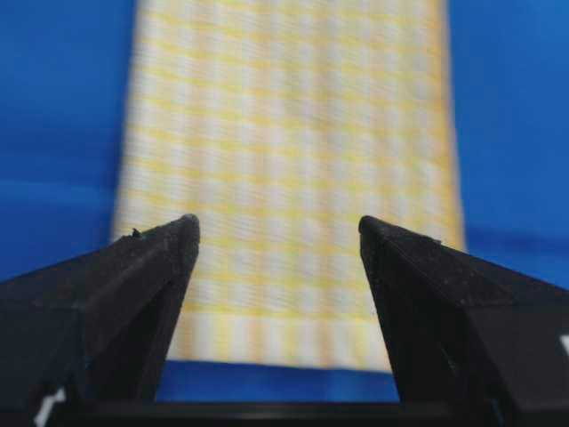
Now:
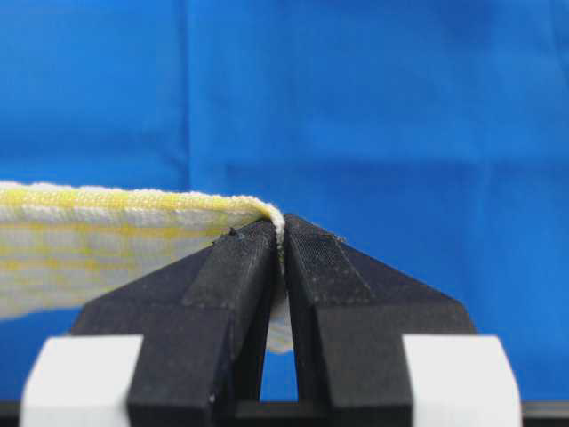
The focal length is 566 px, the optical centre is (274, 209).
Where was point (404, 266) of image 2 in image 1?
out of view
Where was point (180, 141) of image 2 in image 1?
out of view
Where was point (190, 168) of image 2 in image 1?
out of view
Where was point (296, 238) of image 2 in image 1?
on the gripper
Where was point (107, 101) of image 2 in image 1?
out of view
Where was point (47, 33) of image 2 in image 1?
out of view
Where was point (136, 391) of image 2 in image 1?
on the gripper
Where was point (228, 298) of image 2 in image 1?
on the gripper
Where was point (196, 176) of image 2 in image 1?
out of view
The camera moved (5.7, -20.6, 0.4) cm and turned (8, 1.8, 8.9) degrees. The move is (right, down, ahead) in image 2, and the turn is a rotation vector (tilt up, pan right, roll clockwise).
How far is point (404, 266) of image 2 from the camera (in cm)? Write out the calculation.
Match in image 1: out of view, so can't triangulate
Depth by eye ~ 33.8 cm
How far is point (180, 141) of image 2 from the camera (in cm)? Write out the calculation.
Match in image 1: out of view, so can't triangulate
Depth by eye ~ 35.2 cm
